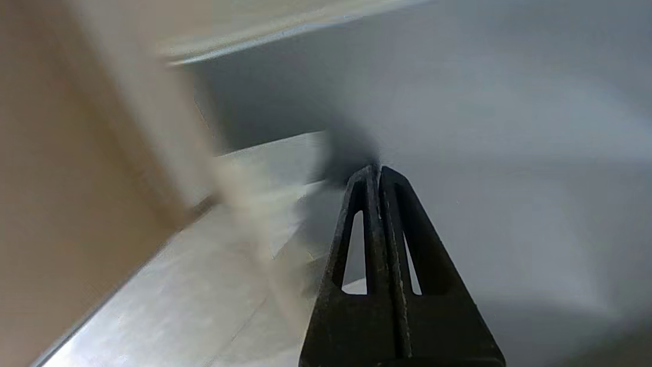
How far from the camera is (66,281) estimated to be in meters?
1.428

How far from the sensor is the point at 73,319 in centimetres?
147.5

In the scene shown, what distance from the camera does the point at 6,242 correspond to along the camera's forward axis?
1.251 metres

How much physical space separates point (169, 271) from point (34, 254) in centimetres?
45.2

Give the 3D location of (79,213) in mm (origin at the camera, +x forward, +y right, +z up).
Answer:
(1405, -874, -108)

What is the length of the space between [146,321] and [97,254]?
1.043 ft

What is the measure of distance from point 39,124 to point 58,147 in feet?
0.303

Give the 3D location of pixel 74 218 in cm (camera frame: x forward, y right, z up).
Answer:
(139.7, -88.4, -12.4)

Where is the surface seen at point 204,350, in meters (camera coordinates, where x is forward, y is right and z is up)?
(1.309, -0.410, -0.567)

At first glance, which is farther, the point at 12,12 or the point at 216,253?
the point at 216,253

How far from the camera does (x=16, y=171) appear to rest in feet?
4.024

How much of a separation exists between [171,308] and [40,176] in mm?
626

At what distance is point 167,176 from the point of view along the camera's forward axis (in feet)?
5.377

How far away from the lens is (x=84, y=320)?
150.7 centimetres

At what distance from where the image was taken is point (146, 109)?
4.886ft

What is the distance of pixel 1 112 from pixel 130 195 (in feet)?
1.605

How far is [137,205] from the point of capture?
5.171 feet

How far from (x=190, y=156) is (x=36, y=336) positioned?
84.4 cm

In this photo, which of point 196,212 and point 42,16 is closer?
point 42,16

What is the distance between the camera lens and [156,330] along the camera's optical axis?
55.30 inches
